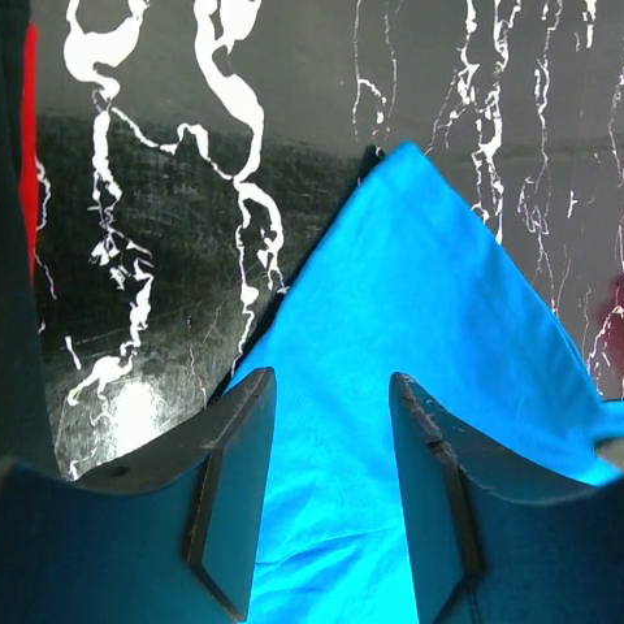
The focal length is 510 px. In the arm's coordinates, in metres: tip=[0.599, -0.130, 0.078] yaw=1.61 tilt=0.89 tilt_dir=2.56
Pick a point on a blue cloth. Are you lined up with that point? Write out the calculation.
Blue cloth: pixel (410, 289)
Spot straight below the gripper: (244, 344)
Gap right in the image ≈ 0.079 m
Gap up in the image ≈ 0.017 m
Image right, in the arm's axes = (cos(yaw), sin(yaw)) = (cos(1.61), sin(1.61)) = (-0.039, 0.999)
Image up, in the arm's axes = (-sin(yaw), cos(yaw)) = (-0.999, -0.039)
Move = gap right × image right + gap up × image up = 0.079 × (-0.039, 0.999) + 0.017 × (-0.999, -0.039) = (-0.020, 0.078) m
Target = tip + move = (0.599, -0.130) + (-0.020, 0.078) = (0.579, -0.052) m
Distance to move = √((-0.020)² + 0.078²) = 0.081 m
Lined up (within 0.02 m)? 0.081 ≥ 0.02, so no
